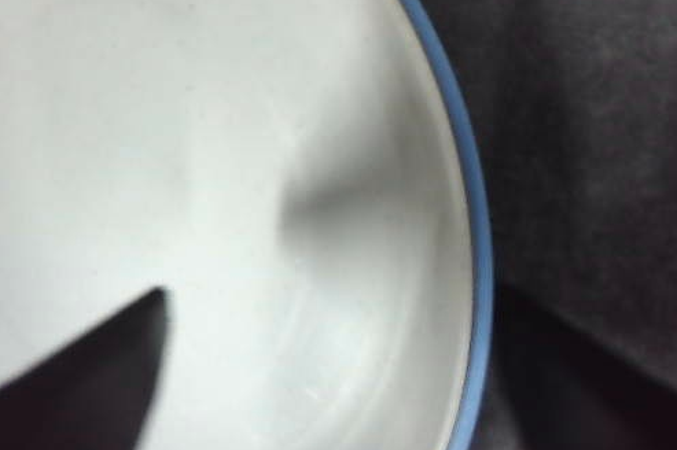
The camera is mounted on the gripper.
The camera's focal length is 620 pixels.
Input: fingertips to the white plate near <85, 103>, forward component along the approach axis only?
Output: 2.3 in
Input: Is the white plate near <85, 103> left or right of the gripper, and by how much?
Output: 2.6 in left
